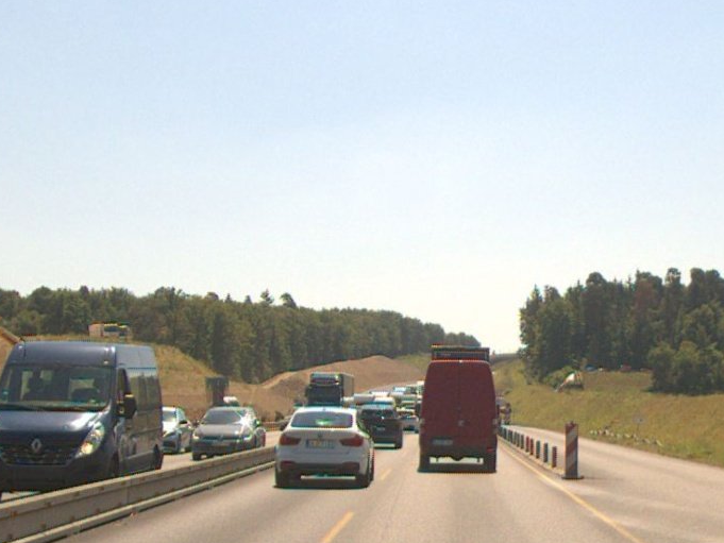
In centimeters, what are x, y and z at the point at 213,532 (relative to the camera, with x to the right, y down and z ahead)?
(-180, 301, 2076)

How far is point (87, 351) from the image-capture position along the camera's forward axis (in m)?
27.9

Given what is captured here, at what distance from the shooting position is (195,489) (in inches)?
1175

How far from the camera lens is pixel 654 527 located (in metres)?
22.5

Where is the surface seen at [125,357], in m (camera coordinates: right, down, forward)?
(-3.80, 1.33, 27.99)

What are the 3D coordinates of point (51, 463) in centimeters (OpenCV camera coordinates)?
(-470, 279, 2630)

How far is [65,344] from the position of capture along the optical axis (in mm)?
28394

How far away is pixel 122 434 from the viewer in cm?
2690

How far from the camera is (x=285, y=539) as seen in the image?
65.8 feet

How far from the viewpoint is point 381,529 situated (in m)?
21.7

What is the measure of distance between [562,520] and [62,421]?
8.10 meters

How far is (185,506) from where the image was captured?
26.3 meters

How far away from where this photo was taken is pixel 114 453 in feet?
87.0
